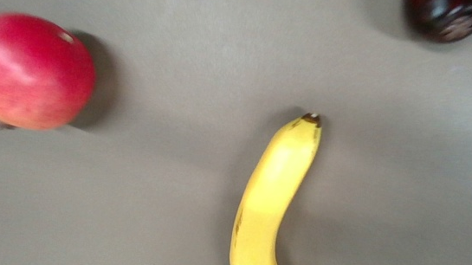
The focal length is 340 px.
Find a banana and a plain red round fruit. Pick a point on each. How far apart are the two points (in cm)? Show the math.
Banana: at (271, 219), depth ≈ 26.2 cm
Plain red round fruit: at (41, 74), depth ≈ 21.6 cm
Offset in the image plane ≈ 18.1 cm
Depth offset = 26.2 − 21.6 = 4.6 cm
Straight-line distance = √(offset in the image plane² + depth offset²) = √(18.1² + 4.6²) = 18.7 cm
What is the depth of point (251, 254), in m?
0.268
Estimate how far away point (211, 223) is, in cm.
30.6
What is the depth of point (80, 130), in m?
0.293
